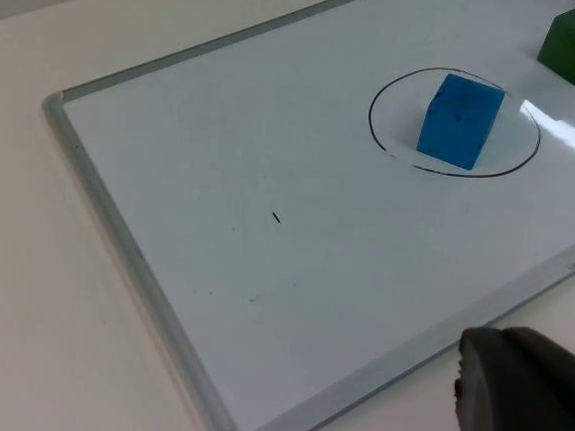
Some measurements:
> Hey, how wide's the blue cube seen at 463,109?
0.050 m
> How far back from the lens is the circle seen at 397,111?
0.559 m
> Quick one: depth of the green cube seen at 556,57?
0.581 m
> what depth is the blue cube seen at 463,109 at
0.482 m
